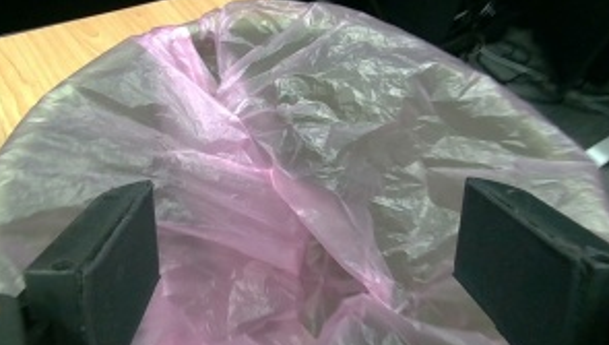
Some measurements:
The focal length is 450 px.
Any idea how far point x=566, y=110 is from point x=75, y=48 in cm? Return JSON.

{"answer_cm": 171.1}

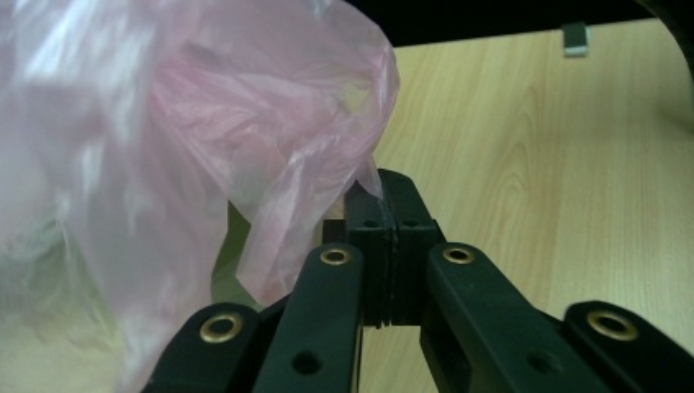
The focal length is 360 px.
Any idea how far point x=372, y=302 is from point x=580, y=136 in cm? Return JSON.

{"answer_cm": 29.6}

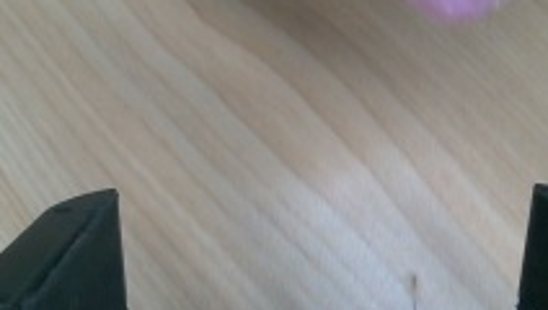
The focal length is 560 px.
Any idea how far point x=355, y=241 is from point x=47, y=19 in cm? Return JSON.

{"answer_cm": 10.3}

